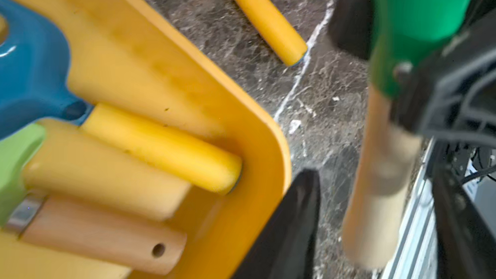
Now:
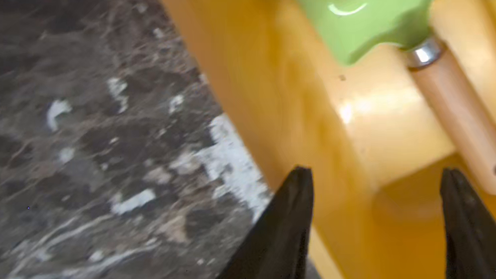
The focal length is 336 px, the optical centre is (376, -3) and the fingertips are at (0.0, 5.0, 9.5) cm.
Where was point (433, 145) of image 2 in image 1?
[106, 276]
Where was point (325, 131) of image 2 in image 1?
out of view
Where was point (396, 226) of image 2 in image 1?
out of view
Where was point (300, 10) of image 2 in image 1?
out of view
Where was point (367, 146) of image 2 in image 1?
out of view
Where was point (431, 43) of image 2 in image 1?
[25, 203]
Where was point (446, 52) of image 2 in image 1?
[53, 199]
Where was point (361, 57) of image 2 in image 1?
out of view
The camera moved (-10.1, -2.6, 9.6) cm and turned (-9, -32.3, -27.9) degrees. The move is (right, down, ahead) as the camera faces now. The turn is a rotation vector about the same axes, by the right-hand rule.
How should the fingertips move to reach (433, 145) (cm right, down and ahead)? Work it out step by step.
Match in image 1: (106, 276)
Lens distortion: small
Without the rotation = (106, 276) rotated by (9, 32.3, 27.9) degrees = (289, 73)
Parallax in x = 289 - 433 = -144 px
Pixels from centre = 289 - 376 = -87 px
Depth = (focal length * move right - pixels from centre * move ahead) / parallax = (336 * (-10.1) - (-87) * 9.6) / (-144) = (-3393.6 - (-835.2)) / (-144) = -2558.4 / (-144) = 17.8 cm
Right of the camera ~ 3.0 cm
Down from the camera ~ 7.4 cm
From the fingertips = (right, down, depth) - fingertips = (3.0, 7.4, 17.8) - (0.0, 5.0, 9.5) = (3.0, 2.4, 8.3) cm
Would closing now pinch that exact spot? no
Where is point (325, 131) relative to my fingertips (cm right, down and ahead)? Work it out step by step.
Match in image 1: out of view, so can't triangulate
Depth by eye ~ 15.0 cm
Right of the camera ~ -2.2 cm
Down from the camera ~ 5.6 cm
From the fingertips = (right, down, depth) - fingertips = (-2.2, 5.6, 15.0) - (0.0, 5.0, 9.5) = (-2.2, 0.6, 5.5) cm
Would closing now pinch that exact spot? no
